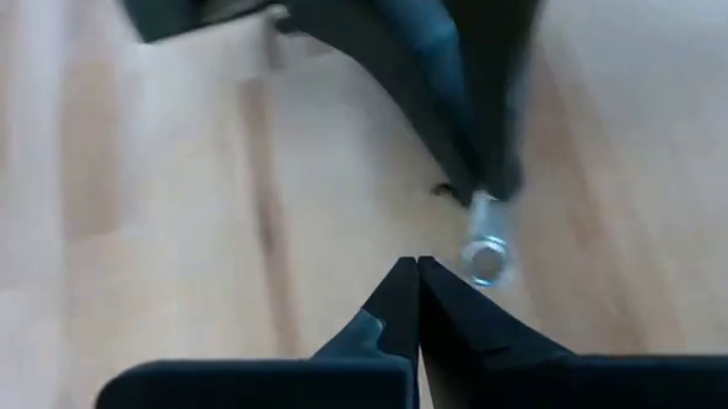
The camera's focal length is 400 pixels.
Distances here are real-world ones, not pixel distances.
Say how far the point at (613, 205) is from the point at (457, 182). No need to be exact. About 5 centimetres
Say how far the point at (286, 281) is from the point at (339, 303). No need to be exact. About 2 centimetres
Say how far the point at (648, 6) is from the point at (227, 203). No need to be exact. About 17 centimetres
